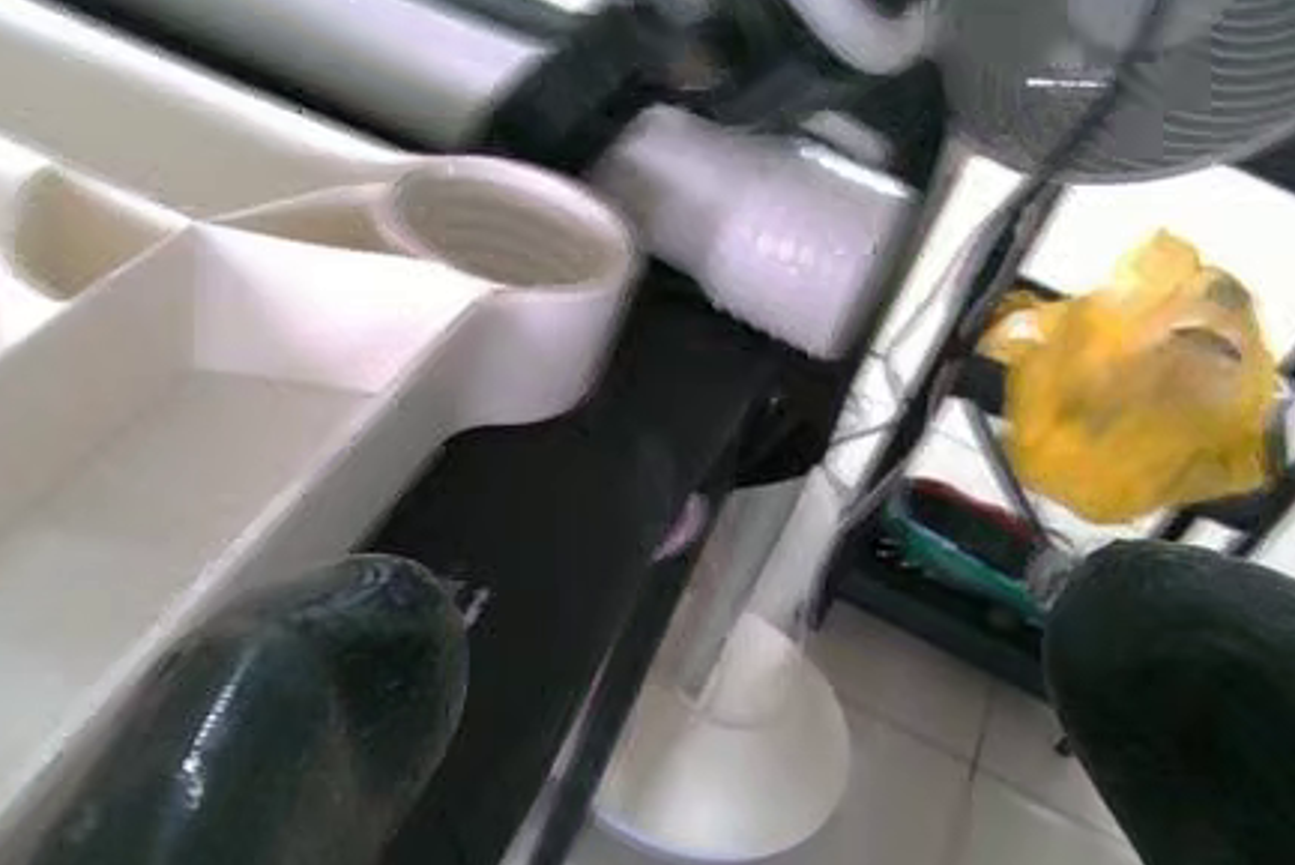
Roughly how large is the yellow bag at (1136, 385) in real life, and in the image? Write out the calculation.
Physical size ≈ 20.5 cm
Edges: (1109, 280), (1167, 504)
Apparent size = √((1167 − 1109)² + (504 − 280)²) = 231 px
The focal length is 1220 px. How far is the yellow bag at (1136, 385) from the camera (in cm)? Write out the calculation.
Depth = focal length × physical size ÷ apparent size = 1220 × 20.5 ÷ 231 = 108.3 cm
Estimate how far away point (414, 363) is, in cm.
21.9
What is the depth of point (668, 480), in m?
0.282
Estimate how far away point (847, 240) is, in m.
0.323
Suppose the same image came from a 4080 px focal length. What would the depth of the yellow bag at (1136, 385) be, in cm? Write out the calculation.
Depth = focal length × physical size ÷ apparent size = 4080 × 20.5 ÷ 231 = 362.1 cm
